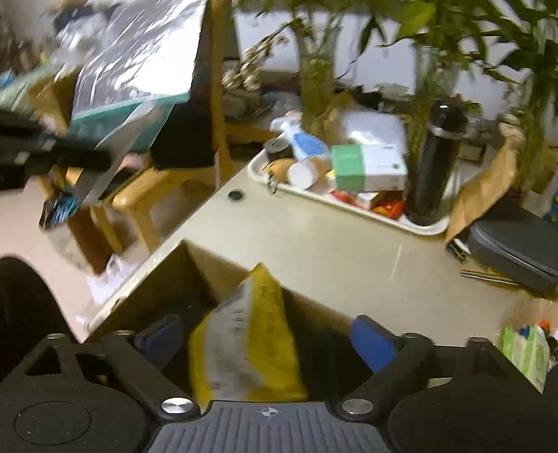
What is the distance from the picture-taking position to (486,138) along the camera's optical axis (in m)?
0.749

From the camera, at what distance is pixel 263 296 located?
0.232 metres

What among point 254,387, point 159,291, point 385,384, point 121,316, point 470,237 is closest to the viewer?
point 385,384

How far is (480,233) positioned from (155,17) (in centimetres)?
97.9

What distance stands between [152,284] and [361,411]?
0.278m

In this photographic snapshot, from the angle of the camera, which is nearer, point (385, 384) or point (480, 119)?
point (385, 384)

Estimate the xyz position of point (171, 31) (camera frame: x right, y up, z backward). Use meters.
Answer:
(-0.287, 0.541, -0.682)

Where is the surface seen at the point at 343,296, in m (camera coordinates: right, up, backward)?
(0.098, -0.105, -0.452)

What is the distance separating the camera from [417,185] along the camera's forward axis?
0.503 meters

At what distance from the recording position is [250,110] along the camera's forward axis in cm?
108.2

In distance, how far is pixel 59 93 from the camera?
0.767 metres

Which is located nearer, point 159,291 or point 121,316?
point 121,316

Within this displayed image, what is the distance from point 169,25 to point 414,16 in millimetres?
651

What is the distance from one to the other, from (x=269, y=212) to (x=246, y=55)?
0.296m

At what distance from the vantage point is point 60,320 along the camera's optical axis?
31.7cm

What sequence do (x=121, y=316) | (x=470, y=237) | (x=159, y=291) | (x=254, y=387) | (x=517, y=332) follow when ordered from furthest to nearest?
(x=470, y=237), (x=517, y=332), (x=159, y=291), (x=121, y=316), (x=254, y=387)

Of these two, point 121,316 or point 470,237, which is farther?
point 470,237

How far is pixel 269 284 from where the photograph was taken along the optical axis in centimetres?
24.7

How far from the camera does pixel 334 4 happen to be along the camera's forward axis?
1.581 feet

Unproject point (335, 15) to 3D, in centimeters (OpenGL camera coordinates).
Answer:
(11.7, 42.8, -50.7)

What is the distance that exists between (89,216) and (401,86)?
1.227m

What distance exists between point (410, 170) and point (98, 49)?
3.405 feet

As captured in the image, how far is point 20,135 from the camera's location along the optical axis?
0.464 feet
